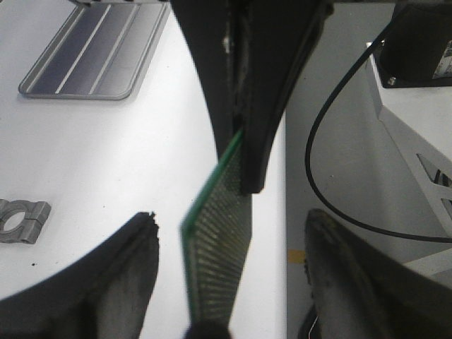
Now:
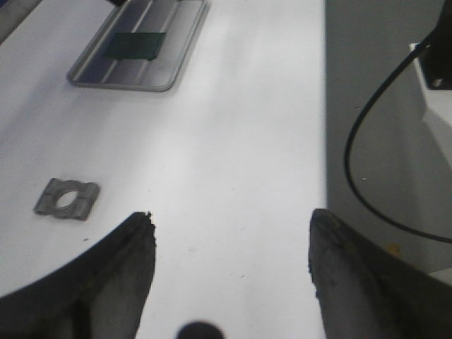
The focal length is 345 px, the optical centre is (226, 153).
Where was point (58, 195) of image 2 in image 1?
[5, 218]
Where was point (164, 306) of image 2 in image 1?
hidden
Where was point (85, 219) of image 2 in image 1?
[33, 242]
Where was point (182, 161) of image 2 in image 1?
[140, 173]
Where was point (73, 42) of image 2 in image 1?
[26, 52]
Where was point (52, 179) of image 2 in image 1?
[0, 200]
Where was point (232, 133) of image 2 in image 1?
[193, 141]
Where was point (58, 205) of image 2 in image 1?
[5, 229]
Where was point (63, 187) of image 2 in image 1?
[11, 208]
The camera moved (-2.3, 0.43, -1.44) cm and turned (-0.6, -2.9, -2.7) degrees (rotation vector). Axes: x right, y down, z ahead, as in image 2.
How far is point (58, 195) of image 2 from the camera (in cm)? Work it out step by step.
Match in image 1: (5, 218)
Lens distortion: small
With the camera's turn undone = (5, 218) rotated by (0.6, 2.9, 2.7) degrees = (27, 203)
Shift in x = 27 - 58 = -31 px
Pixels from centre = 27 - 226 = -199 px
Depth = (focal length * move right - pixels from centre * move ahead) / shift = (345 * (-2.3) - (-199) * (-1.44)) / (-31) = (-793.5 - 286.56) / (-31) = -1080.06 / (-31) = 34.8 cm
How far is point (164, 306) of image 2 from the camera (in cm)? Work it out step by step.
Match in image 1: hidden, so can't triangulate
Depth by eye: about 27.3 cm
